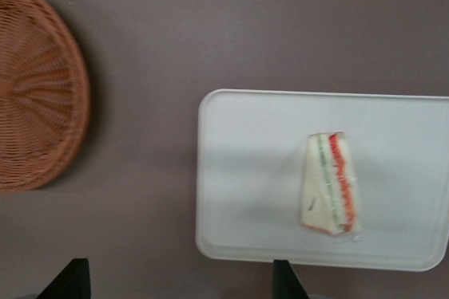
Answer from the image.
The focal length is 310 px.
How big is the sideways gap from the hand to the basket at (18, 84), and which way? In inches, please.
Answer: Around 10 in to the left.
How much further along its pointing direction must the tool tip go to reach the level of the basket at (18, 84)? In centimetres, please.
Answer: Estimated 31 cm.
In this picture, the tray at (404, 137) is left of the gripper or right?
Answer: Right, judging by the image.
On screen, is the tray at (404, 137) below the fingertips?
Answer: No.
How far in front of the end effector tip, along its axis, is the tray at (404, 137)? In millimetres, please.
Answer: 282 mm more.
